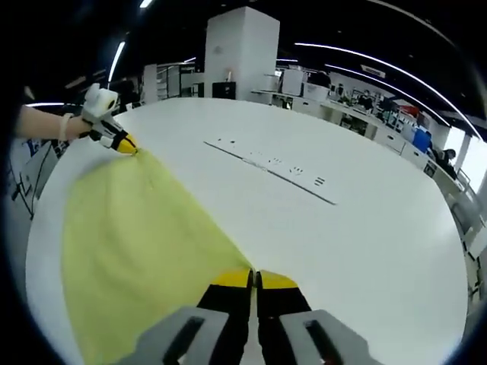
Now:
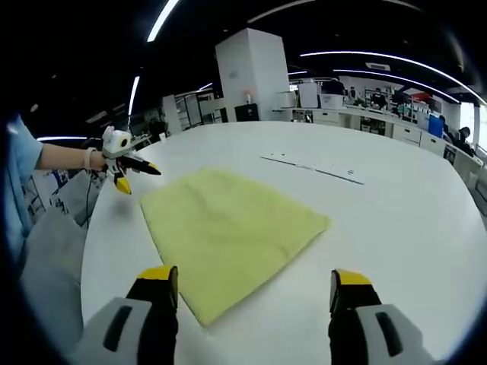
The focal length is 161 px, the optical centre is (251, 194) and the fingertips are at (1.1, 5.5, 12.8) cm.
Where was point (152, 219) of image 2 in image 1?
[67, 218]
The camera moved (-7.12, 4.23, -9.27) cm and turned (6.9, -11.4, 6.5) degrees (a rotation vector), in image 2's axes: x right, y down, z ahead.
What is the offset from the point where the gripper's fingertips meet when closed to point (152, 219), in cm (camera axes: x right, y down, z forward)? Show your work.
Same point in image 1: (67, 218)
Lens distortion: too large to triangulate
Depth by eye: about 27.1 cm
Right of the camera: about -19.5 cm
Down from the camera: about 4.9 cm
Offset = (right, down, depth) - fingertips = (-19.5, 4.9, 27.1) - (1.1, 5.5, 12.8) = (-20.6, -0.6, 14.3) cm
Would the fingertips close on that exact spot? no
